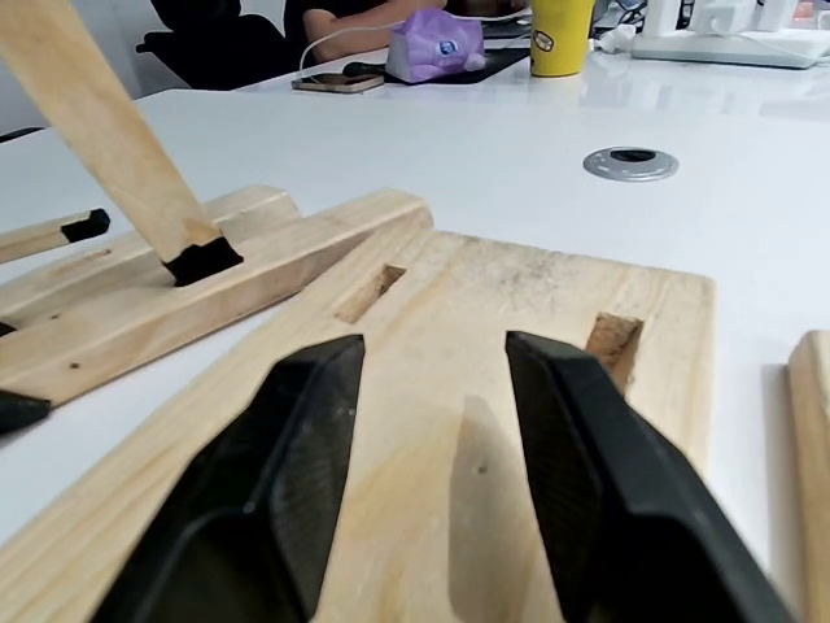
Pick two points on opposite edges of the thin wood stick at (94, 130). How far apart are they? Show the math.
Real span ≈ 2.7 cm
Edge pixels: (70, 147), (134, 105)
Span in pixels = sqrt((134 - 70)^2 + (147 - 105)^2) = 77 px
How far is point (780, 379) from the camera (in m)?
0.135
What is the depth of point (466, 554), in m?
0.083
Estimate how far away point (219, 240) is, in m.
0.179
